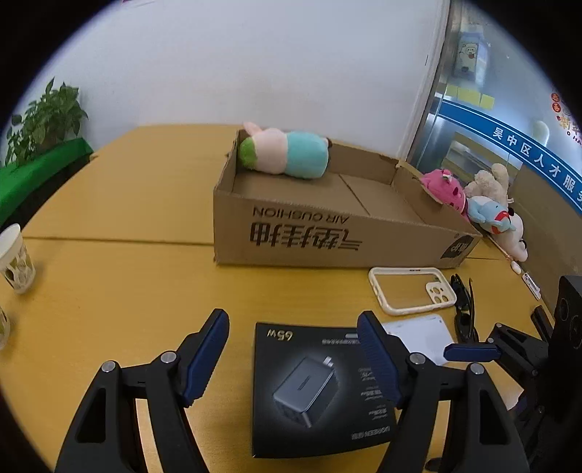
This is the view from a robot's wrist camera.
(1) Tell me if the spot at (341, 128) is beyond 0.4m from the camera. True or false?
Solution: true
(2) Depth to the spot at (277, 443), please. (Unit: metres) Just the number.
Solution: 0.094
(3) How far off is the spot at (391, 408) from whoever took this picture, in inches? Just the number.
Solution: 4.7
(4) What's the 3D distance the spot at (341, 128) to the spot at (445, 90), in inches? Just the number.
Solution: 26.0
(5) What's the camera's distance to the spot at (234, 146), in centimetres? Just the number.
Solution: 31.4
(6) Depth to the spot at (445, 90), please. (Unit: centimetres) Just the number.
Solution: 72.6
